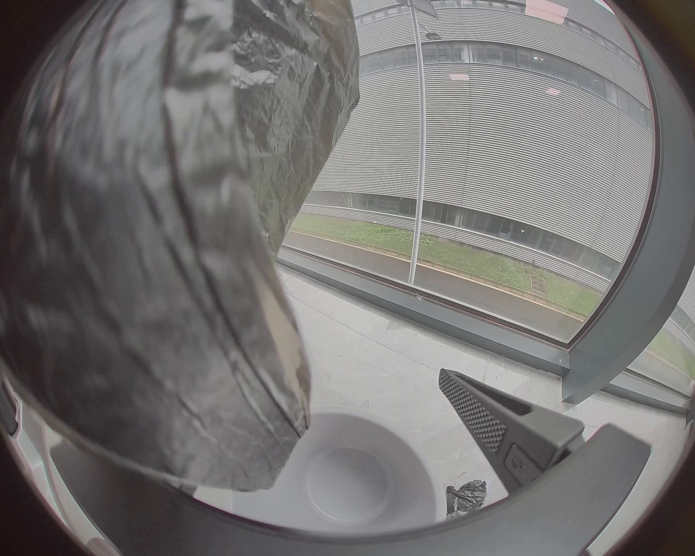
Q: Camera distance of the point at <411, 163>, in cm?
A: about 39.1 centimeters
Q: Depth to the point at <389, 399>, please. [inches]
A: about 14.9 inches
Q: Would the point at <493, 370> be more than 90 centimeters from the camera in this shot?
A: no
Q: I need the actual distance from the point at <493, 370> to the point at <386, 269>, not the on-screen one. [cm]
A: about 43.7 centimeters
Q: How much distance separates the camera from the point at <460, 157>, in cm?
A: about 32.0 centimeters
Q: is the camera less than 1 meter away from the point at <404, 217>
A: yes
